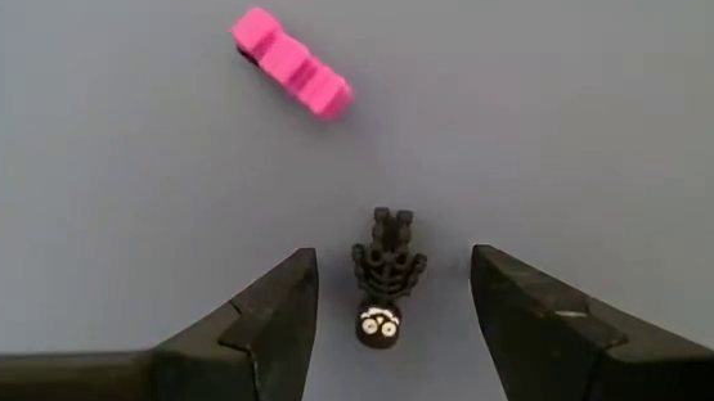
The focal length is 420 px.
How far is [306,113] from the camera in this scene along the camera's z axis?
0.374 feet

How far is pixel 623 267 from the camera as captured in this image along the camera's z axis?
0.110 metres

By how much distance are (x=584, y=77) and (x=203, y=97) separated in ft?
0.337

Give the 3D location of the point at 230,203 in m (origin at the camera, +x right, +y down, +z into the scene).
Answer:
(-0.035, 0.001, 0.115)

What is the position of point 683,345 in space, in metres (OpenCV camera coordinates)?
(0.047, 0.021, 0.060)

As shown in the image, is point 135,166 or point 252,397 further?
point 135,166

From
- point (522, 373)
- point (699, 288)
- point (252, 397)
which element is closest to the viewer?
point (252, 397)

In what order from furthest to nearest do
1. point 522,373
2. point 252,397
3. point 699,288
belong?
point 699,288
point 522,373
point 252,397

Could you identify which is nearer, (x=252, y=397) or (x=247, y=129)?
(x=252, y=397)

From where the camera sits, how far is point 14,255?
11.8 cm

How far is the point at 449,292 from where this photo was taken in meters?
0.112

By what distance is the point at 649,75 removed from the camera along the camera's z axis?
0.109m

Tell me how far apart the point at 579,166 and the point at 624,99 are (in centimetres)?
2.1

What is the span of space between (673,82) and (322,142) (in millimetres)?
93

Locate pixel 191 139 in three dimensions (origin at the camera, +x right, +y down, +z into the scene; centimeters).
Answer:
(-4.6, -1.7, 11.6)

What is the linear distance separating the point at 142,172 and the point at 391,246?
72mm

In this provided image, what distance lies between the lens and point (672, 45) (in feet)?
0.358

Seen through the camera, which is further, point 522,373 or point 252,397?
point 522,373

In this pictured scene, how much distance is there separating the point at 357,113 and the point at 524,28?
0.163 ft

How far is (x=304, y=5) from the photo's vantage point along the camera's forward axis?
11.4 centimetres

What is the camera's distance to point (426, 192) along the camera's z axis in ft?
0.368

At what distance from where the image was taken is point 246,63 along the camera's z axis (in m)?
0.115
